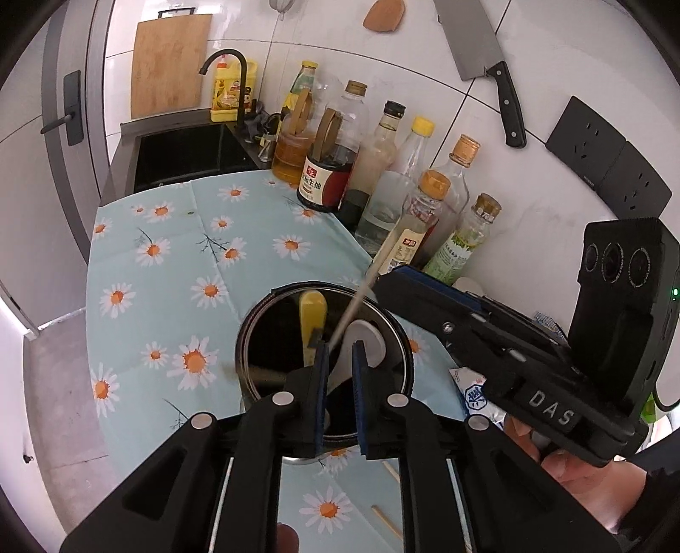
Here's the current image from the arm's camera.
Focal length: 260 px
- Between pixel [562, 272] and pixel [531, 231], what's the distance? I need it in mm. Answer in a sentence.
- It's about 70 mm.
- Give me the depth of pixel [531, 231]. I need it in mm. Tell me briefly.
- Roughly 278 mm from the viewpoint.
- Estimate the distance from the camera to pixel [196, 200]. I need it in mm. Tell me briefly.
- Roughly 428 mm from the viewpoint.
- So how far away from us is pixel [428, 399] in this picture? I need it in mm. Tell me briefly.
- Around 312 mm.
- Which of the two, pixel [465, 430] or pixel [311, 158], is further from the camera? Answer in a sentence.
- I'd go with pixel [311, 158].
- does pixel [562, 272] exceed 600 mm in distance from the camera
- no
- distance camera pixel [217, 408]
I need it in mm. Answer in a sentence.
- I'd estimate 236 mm.
